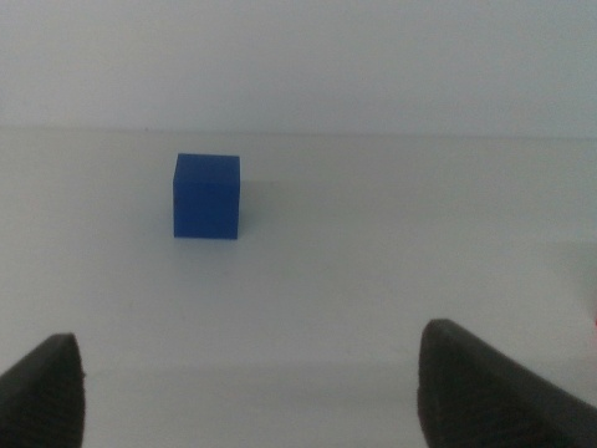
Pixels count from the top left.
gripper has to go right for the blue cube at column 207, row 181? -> No.
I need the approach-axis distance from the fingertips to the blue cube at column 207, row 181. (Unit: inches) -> 11.7 inches.
